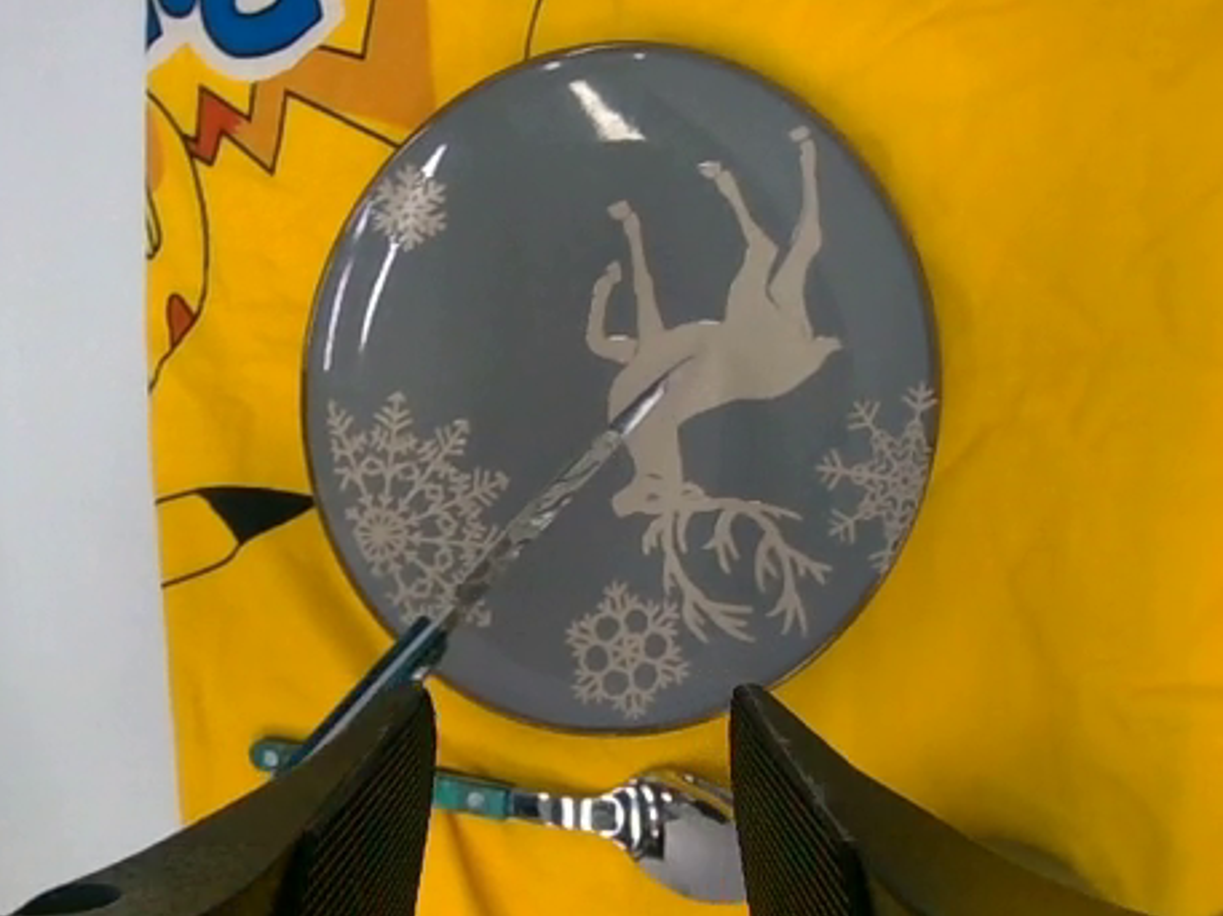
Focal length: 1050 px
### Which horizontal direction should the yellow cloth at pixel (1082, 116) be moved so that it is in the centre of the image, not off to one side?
Left.

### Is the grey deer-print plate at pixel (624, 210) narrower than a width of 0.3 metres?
Yep.

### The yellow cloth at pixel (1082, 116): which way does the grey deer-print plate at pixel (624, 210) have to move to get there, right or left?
Right.

